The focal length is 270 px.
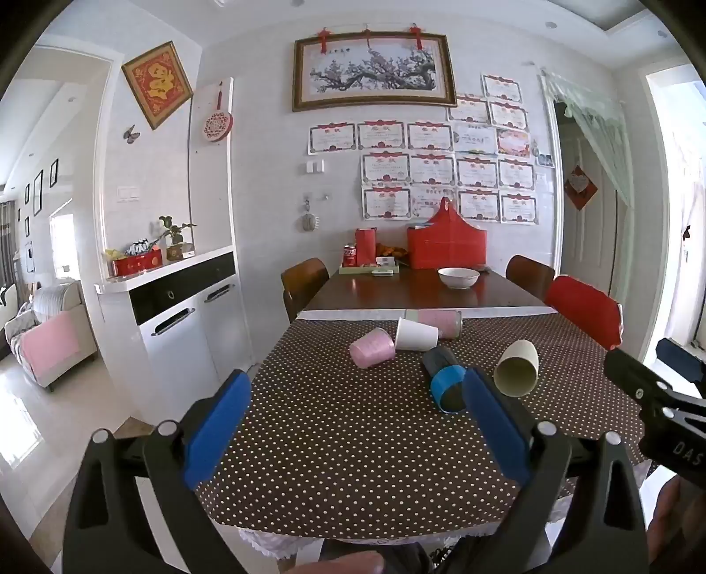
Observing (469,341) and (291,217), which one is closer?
(469,341)

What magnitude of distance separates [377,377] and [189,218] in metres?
1.749

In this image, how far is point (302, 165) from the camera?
4.807 feet

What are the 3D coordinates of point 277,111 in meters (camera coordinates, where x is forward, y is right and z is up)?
(1.362, -0.486, 1.158)

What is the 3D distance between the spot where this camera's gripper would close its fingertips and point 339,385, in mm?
371

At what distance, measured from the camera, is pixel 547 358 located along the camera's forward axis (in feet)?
1.589

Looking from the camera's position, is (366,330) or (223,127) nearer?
(366,330)

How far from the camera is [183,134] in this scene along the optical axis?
134.3 centimetres

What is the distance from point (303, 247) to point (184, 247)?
0.715m

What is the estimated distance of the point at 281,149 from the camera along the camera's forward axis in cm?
144.0

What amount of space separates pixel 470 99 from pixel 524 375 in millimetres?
1630

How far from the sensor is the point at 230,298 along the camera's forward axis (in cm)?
159.5

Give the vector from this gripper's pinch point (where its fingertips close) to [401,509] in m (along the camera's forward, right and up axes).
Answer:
(0.102, 0.053, -0.205)

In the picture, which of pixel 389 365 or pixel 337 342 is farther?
pixel 337 342

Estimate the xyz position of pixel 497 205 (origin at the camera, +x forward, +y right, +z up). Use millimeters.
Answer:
(1418, 865, 551)

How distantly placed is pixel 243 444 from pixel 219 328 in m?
1.307

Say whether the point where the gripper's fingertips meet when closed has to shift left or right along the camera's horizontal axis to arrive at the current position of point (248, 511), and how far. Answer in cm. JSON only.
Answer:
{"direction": "left", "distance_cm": 12.4}

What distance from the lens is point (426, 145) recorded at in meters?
1.361

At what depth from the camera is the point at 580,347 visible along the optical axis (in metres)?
0.494

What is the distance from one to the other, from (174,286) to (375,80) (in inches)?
62.71

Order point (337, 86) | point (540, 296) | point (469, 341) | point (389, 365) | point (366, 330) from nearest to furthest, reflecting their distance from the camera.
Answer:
point (389, 365) < point (469, 341) < point (366, 330) < point (540, 296) < point (337, 86)

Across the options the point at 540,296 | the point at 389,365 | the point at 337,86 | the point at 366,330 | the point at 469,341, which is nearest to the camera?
the point at 389,365

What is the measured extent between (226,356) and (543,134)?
251.8 centimetres

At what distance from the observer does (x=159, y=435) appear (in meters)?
0.060

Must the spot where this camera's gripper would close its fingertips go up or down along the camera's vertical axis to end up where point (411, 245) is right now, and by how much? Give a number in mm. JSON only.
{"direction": "up", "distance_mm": 298}

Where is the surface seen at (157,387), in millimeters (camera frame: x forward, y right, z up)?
(930, -885, -410)

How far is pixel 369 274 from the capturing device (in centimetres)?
129.3
